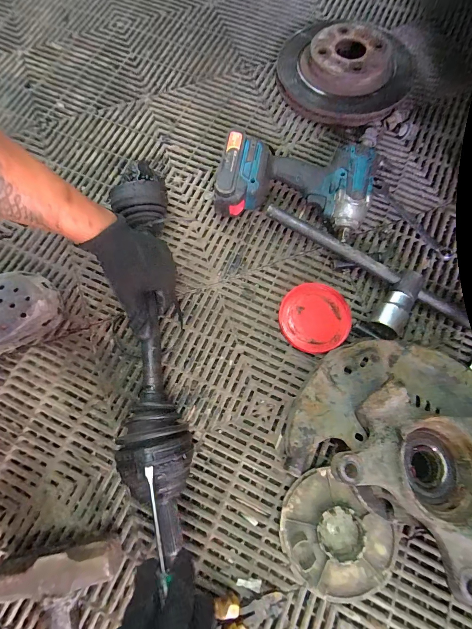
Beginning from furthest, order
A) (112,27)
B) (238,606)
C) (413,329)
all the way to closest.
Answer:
(112,27), (413,329), (238,606)

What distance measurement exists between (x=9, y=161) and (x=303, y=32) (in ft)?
1.958

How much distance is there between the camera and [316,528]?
367mm

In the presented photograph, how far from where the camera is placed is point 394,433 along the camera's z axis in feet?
1.007

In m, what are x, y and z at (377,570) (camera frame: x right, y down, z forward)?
(0.165, 0.300, 0.357)

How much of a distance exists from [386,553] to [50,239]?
64.0 cm

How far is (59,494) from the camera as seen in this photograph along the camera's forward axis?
397 millimetres

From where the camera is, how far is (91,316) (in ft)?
1.515

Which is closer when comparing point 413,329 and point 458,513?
point 458,513

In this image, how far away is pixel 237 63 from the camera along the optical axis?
1.914ft

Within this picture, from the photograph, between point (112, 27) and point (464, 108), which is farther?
point (112, 27)

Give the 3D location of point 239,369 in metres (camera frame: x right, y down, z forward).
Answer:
(0.005, 0.079, 0.441)

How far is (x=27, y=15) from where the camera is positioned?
60.9 cm

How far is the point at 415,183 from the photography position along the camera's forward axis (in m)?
0.511

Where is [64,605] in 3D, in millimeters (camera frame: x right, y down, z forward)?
(-184, 313, 329)

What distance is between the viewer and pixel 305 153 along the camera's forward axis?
0.530 metres

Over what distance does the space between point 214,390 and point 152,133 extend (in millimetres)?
462

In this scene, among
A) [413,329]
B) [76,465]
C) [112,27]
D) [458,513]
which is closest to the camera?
[458,513]

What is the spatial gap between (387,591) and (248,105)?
0.747 meters

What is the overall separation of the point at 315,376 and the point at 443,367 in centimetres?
15.4

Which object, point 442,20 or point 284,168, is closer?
point 284,168

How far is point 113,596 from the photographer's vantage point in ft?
1.189

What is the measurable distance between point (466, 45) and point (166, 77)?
1.885 feet
